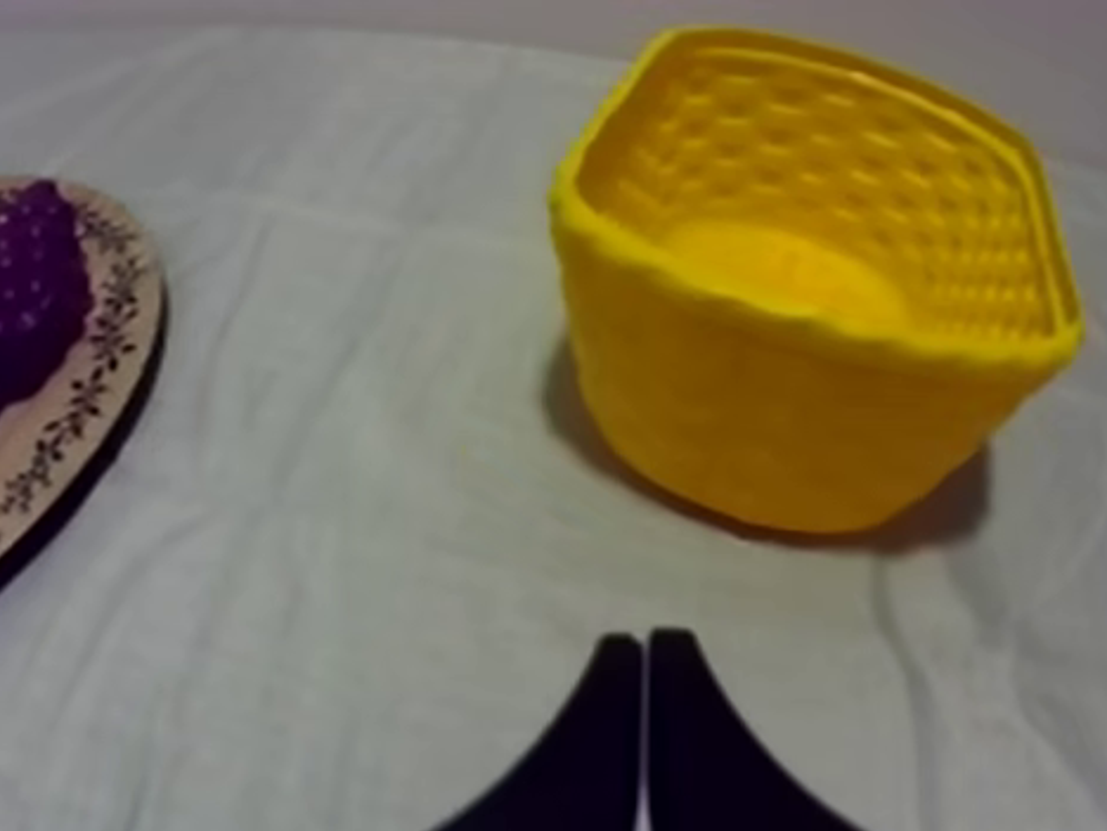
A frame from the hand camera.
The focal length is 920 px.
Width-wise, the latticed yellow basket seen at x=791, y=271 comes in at 16.2 centimetres.
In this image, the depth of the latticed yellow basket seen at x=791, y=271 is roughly 44.9 centimetres.
